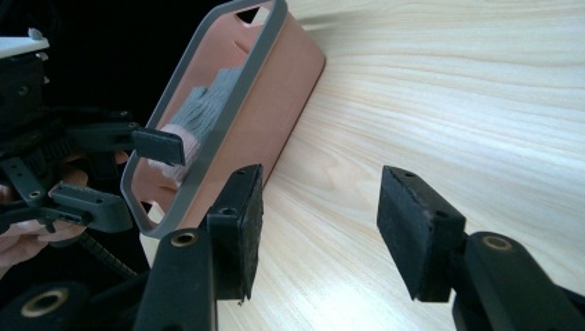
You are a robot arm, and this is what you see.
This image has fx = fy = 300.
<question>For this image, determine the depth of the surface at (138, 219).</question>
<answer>12.0 inches from the camera.</answer>
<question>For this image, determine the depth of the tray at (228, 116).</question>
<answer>10.6 inches from the camera.</answer>
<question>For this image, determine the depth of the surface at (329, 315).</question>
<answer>8.7 inches from the camera.</answer>
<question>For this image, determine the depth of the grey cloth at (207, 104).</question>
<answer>13.6 inches from the camera.</answer>
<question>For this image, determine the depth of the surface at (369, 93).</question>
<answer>10.9 inches from the camera.</answer>
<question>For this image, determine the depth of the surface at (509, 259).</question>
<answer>2.4 inches from the camera.</answer>
